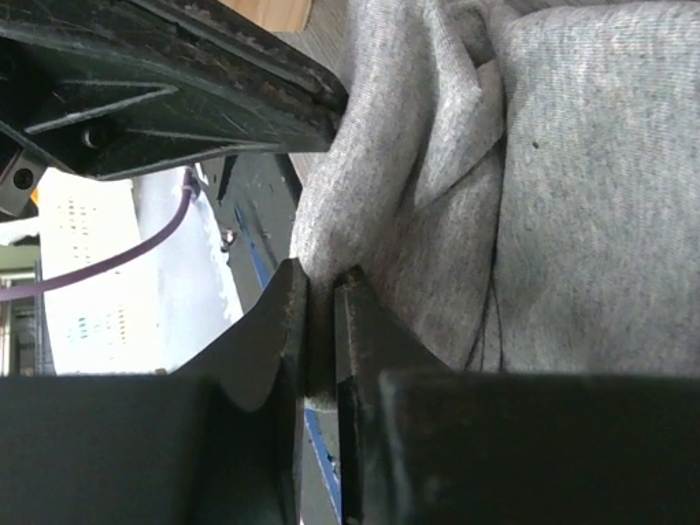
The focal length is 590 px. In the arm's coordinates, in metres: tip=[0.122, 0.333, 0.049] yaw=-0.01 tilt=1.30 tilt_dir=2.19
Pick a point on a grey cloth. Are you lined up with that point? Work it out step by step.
Grey cloth: pixel (545, 182)
Going straight down, the gripper lands at: (449, 268)
Gap right in the image ≈ 0.048 m
Gap up in the image ≈ 0.021 m
Image right, in the arm's axes = (cos(yaw), sin(yaw)) = (cos(-0.01), sin(-0.01)) = (1.000, -0.010)
Image up, in the arm's axes = (-sin(yaw), cos(yaw)) = (0.010, 1.000)
Move = gap right × image right + gap up × image up = 0.048 × (1.000, -0.010) + 0.021 × (0.010, 1.000) = (0.048, 0.021) m
Goal = tip + move = (0.122, 0.333) + (0.048, 0.021) = (0.170, 0.354) m
Distance to move = √(0.048² + 0.021²) = 0.052 m
Lined up (within 0.02 m)? 0.052 ≥ 0.02, so no
